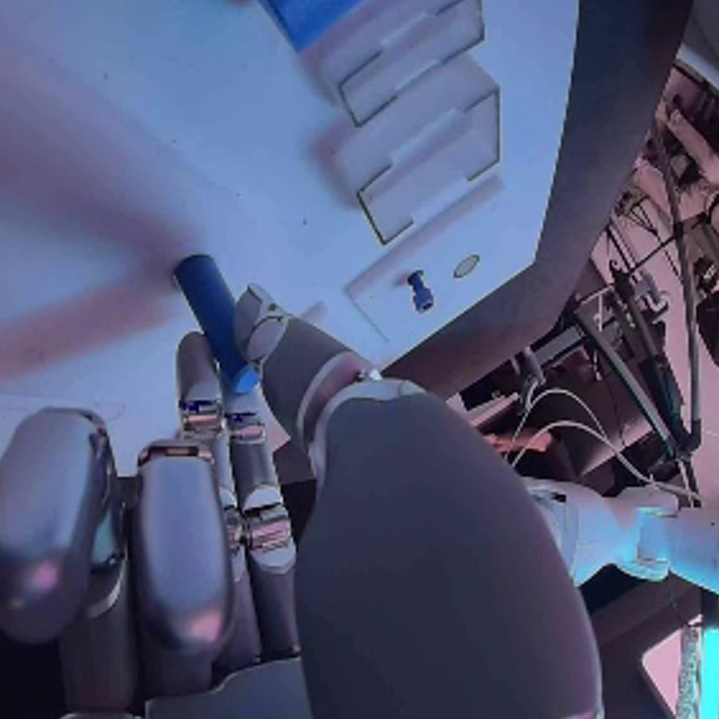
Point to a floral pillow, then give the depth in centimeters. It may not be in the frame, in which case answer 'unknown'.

unknown

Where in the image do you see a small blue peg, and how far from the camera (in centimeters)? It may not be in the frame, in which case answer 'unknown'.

210,319, 12.7 cm

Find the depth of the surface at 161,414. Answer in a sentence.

The depth of the surface at 161,414 is 21.6 cm.

